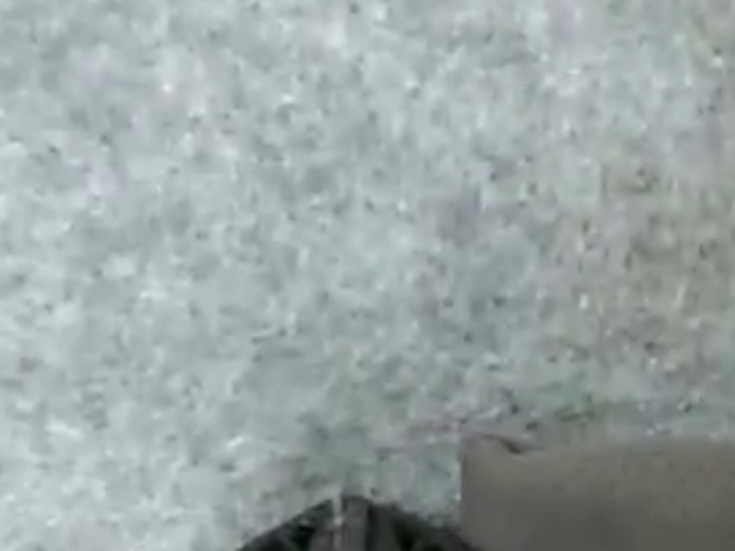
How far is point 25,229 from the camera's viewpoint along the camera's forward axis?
118 mm

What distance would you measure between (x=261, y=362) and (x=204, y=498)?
14mm

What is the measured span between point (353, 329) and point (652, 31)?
0.134ft

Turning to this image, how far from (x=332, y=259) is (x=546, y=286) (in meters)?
0.021

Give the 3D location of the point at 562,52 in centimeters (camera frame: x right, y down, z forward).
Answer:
(1.9, -2.1, 11.9)

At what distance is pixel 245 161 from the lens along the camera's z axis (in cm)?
11.8

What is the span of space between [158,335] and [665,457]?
5.0 cm

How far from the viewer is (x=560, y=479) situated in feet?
0.381

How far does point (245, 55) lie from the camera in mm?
118

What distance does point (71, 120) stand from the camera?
4.63 inches

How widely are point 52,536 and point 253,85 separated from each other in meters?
0.047

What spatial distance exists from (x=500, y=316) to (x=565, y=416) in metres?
0.012

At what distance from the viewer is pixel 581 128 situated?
0.392 ft

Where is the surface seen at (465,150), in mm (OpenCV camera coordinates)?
(9, -12, 119)

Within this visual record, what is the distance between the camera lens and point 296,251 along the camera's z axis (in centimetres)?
11.9

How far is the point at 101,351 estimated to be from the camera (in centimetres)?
11.8

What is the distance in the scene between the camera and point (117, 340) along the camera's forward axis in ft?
0.388

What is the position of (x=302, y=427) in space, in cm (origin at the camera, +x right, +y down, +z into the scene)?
(-0.6, 1.5, 11.9)
